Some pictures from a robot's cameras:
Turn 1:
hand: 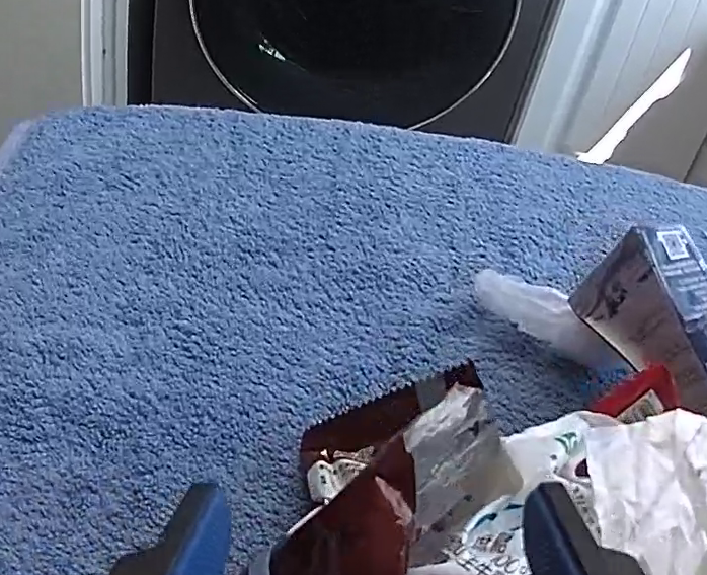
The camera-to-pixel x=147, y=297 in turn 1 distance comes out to 26.9 cm.
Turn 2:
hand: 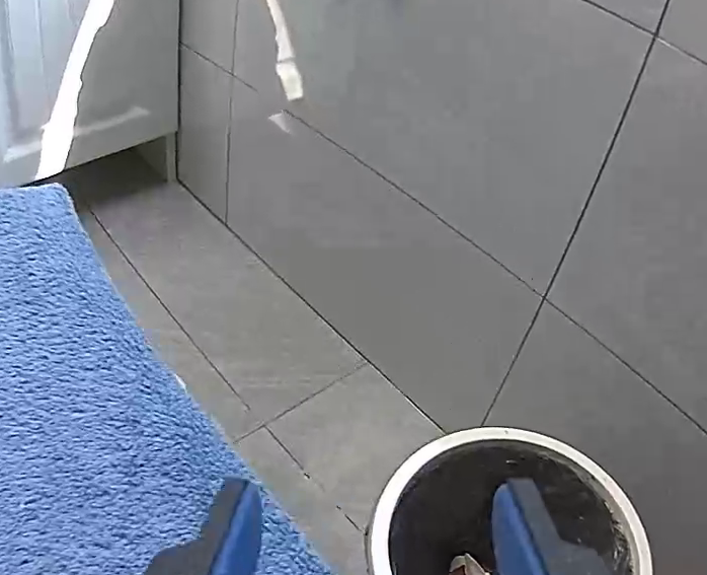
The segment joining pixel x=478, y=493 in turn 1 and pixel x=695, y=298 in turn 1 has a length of 13.5 cm.
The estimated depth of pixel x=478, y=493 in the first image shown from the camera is 16.0 cm.
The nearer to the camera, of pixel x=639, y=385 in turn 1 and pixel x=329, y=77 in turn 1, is pixel x=639, y=385 in turn 1.
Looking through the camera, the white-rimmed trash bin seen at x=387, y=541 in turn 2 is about 45.2 cm away.
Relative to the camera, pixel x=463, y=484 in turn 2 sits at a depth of 56.3 cm.
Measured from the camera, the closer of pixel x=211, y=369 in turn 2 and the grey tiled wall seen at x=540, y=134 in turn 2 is the grey tiled wall seen at x=540, y=134 in turn 2.
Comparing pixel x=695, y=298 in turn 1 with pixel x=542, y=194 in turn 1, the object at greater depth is pixel x=542, y=194 in turn 1.
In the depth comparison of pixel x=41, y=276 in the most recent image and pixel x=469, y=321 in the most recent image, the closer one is pixel x=41, y=276 in the most recent image.
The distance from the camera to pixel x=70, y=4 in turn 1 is 73.5 cm.
